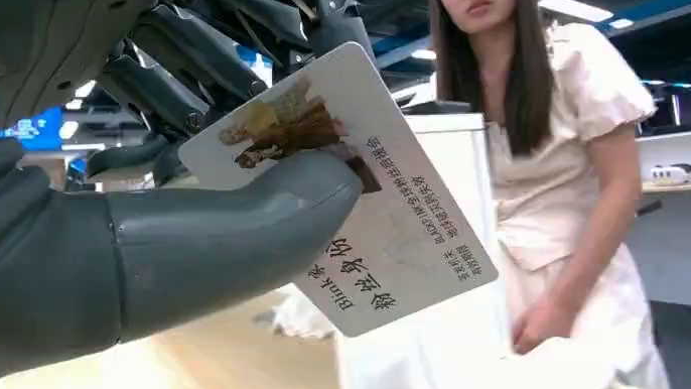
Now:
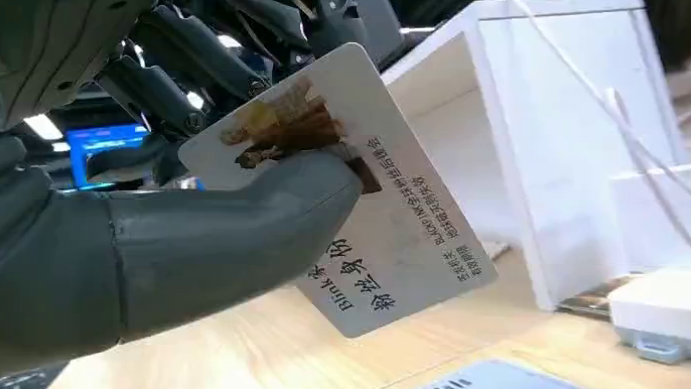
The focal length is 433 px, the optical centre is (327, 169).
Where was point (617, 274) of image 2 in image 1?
[424, 384]
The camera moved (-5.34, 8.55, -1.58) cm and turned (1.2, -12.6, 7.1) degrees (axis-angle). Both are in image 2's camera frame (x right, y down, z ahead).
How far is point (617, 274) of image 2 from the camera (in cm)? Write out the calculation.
Same point in image 1: (424, 384)
Lens distortion: small
Corrected for the turn = (424, 384) rotated by (-1.2, 12.6, -7.1) degrees = (563, 393)
Disparity in y = 393 − 274 = 119 px
Pixels from centre = 393 − 169 = 224 px
Depth = (focal length × move down − pixels from centre × move ahead) / disparity = (433 × 8.55 − 224 × (-1.58)) / 119 = (3702.15 − (-353.92)) / 119 = 4056.07 / 119 = 34.1 cm
